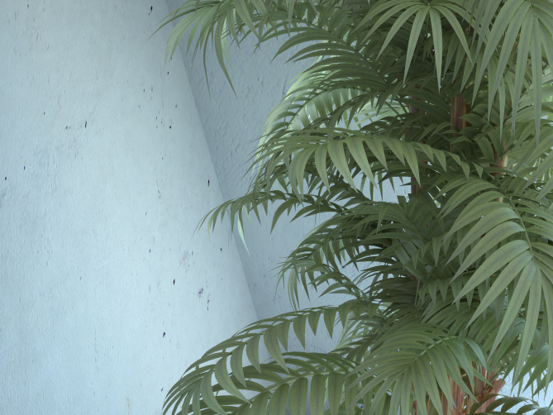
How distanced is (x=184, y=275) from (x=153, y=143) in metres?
0.46

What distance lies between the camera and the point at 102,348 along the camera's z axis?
2030mm

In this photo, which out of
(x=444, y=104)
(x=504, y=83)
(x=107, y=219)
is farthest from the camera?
(x=107, y=219)

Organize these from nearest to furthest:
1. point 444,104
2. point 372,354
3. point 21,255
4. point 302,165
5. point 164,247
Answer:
point 302,165 < point 372,354 < point 444,104 < point 21,255 < point 164,247

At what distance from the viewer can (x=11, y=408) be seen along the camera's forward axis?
5.69 feet

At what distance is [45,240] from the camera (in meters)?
1.81

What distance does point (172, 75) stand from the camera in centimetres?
228

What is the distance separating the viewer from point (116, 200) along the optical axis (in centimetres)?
206

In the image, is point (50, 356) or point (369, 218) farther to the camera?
point (50, 356)

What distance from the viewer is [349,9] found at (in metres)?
1.25

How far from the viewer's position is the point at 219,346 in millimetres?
922

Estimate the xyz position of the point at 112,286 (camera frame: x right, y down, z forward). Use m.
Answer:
(-0.45, 0.22, 2.06)

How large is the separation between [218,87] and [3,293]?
0.96 metres

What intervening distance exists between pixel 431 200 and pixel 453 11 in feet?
0.91

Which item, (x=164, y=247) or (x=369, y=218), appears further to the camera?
(x=164, y=247)

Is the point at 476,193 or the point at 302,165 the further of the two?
the point at 476,193

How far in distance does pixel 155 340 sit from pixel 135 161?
21.8 inches

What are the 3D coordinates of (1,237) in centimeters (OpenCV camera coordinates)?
(-62, 7, 168)

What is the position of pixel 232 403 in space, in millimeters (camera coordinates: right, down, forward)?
(-52, 234, 883)

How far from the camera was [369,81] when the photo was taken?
1.18 m

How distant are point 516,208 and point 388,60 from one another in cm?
40

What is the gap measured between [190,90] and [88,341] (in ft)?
2.84

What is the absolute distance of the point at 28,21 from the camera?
1727 mm
